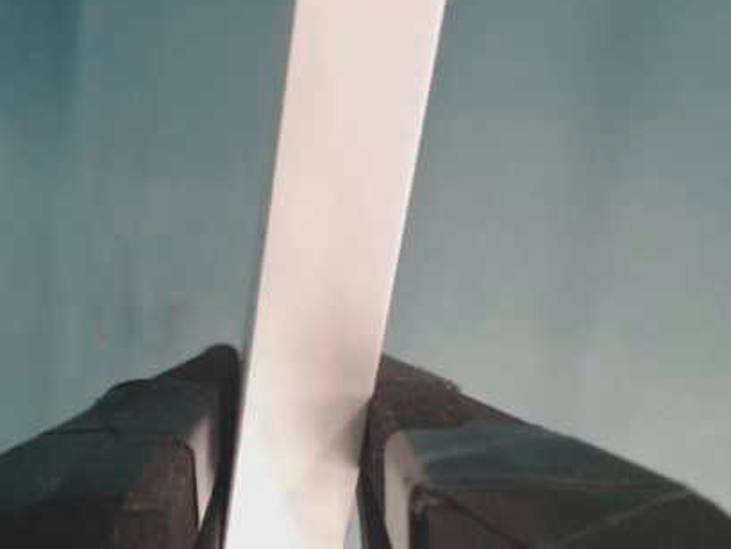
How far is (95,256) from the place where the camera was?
36.7 centimetres

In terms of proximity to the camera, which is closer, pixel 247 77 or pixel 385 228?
pixel 385 228

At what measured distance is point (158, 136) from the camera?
0.357m

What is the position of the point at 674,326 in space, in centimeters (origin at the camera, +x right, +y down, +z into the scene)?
(10.1, 1.7, 38.0)

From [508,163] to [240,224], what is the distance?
0.088 meters

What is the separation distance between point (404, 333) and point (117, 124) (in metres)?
0.117

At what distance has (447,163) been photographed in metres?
0.366

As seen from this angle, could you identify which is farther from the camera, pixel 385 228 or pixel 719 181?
pixel 719 181

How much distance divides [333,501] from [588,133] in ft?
0.820

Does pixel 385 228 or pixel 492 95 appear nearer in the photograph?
pixel 385 228

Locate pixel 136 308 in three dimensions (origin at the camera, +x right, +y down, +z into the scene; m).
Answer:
(-0.075, 0.011, 0.371)

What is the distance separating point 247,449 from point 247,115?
0.232 meters

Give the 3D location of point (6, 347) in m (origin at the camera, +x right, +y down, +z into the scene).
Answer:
(-0.119, 0.024, 0.371)

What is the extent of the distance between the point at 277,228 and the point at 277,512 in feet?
0.119

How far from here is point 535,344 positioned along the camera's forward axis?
15.06 inches

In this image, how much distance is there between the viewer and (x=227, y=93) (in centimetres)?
35.3

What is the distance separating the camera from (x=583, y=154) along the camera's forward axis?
1.207 ft

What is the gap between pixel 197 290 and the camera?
37.2 centimetres

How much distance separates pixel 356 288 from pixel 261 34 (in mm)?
232

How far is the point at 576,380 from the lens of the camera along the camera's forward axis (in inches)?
15.20

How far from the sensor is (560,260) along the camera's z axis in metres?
0.377
